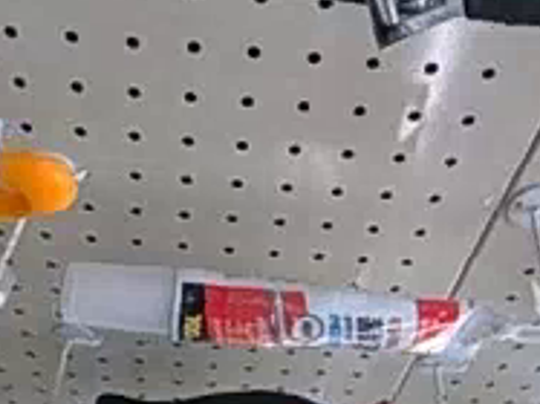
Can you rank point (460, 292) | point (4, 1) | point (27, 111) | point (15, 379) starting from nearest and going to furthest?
point (4, 1), point (27, 111), point (460, 292), point (15, 379)

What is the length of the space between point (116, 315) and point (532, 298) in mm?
299

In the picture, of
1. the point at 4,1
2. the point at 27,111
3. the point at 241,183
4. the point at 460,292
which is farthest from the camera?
the point at 460,292

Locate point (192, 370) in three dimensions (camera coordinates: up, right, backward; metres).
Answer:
(-0.137, -0.064, -0.509)

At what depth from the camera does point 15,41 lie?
0.955 ft

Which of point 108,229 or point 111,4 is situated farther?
point 108,229

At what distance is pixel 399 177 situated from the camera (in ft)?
1.182

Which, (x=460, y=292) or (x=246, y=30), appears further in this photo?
(x=460, y=292)

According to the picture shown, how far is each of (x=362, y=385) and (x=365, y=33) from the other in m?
0.332

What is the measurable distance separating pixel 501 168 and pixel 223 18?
179 mm

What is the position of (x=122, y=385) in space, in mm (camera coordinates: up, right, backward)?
(-155, -125, -526)

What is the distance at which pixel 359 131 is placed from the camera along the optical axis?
0.336 m

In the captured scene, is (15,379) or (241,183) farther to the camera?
(15,379)

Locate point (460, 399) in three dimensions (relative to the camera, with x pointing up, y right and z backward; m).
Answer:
(-0.169, 0.162, -0.549)

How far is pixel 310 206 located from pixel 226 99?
3.58 inches

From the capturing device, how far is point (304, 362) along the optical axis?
0.501 metres

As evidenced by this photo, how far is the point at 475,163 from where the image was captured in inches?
13.91

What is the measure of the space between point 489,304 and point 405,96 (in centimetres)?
19.9

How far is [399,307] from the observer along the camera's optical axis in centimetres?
29.2

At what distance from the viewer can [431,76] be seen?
1.025ft

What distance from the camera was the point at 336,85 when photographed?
31.4cm

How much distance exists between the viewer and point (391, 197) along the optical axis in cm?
37.1
